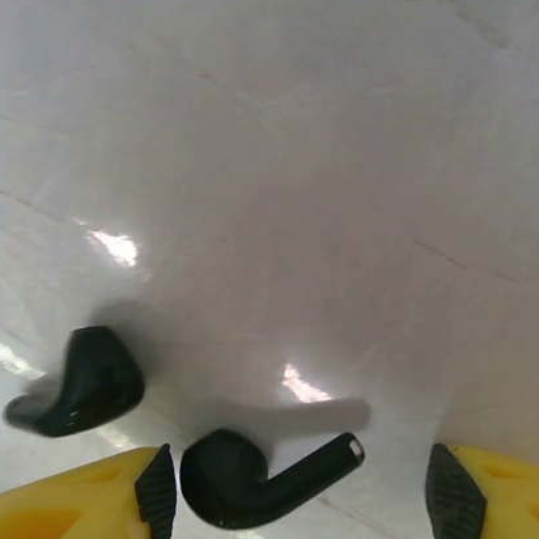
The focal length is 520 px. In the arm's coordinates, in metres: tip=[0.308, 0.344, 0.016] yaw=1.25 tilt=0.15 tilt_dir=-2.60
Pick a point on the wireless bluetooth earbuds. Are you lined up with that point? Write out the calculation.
Wireless bluetooth earbuds: pixel (224, 480)
Spot straight below the gripper: (301, 473)
Gap right in the picture ≈ -0.013 m
Gap up in the picture ≈ 0.003 m
Picture right, in the arm's axes = (cos(yaw), sin(yaw)) = (cos(1.25), sin(1.25)) = (0.315, 0.949)
Picture up, in the arm's axes = (-sin(yaw), cos(yaw)) = (-0.949, 0.315)
Move = gap right × picture right + gap up × picture up = -0.013 × (0.315, 0.949) + 0.003 × (-0.949, 0.315) = (-0.007, -0.011) m
Target = tip + move = (0.308, 0.344) + (-0.007, -0.011) = (0.301, 0.333) m
Length of the move = √((-0.007)² + (-0.011)²) = 0.013 m
Lined up (within 0.02 m)? 0.013 < 0.02, so yes
